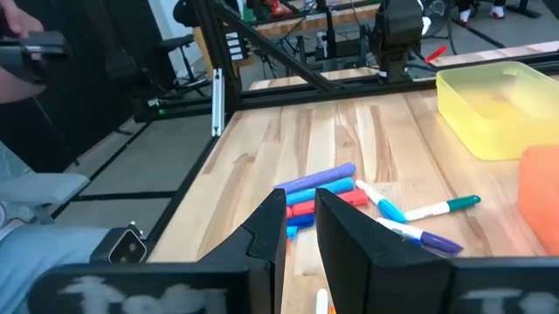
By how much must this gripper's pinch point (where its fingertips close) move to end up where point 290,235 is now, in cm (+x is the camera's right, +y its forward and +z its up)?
(0.5, 22.7, -7.6)

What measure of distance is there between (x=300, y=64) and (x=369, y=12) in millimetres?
1102

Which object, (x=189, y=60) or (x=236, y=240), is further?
(x=189, y=60)

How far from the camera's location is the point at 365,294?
0.065 metres

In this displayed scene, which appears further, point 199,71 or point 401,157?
point 199,71

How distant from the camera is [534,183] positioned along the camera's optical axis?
0.900 ft

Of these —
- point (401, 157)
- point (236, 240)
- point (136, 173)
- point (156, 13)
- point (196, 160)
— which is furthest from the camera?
point (156, 13)

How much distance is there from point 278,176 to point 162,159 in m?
2.210

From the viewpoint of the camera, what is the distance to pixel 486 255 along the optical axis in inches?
10.81

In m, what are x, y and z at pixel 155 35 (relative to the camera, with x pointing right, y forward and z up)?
(-1.492, 3.442, 1.468)

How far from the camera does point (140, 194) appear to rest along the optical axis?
2.021 meters

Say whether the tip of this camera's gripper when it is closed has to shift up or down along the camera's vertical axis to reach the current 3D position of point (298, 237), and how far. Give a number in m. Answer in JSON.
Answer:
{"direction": "down", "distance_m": 0.079}

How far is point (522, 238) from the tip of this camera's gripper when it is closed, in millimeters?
298

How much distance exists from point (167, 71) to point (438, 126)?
372.8 centimetres

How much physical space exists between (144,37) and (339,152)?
139.49 inches

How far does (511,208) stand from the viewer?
31.2cm

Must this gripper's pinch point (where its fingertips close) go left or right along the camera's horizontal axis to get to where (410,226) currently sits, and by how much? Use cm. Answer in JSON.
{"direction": "right", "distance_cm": 14.0}

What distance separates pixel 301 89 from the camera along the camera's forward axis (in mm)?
671

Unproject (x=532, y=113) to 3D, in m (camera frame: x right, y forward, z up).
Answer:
(0.392, 0.431, 0.064)

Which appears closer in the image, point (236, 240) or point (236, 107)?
point (236, 240)

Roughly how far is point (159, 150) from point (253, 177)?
235.9 centimetres

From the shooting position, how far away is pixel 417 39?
1.764ft

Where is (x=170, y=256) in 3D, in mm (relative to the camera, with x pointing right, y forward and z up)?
(-132, 350, -126)

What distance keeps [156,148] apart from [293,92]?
88.68 inches

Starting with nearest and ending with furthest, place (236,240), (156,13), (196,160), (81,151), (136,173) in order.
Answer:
(236,240) < (196,160) < (136,173) < (81,151) < (156,13)

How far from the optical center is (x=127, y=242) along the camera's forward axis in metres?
0.323

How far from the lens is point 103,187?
2.219 metres
